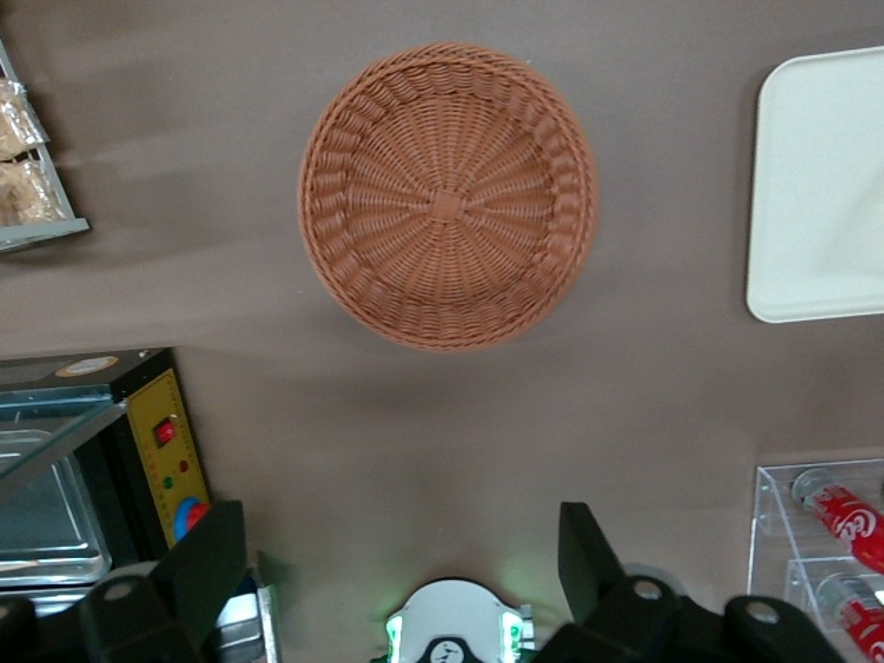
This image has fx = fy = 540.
<question>What's the minimum gripper opening that fits around the round reddish-brown wicker basket?
A: 0.15 m
B: 0.29 m
C: 0.08 m</question>
<answer>B: 0.29 m</answer>
<question>the depth at the round reddish-brown wicker basket?
A: 0.93 m
B: 0.56 m</question>
<answer>B: 0.56 m</answer>
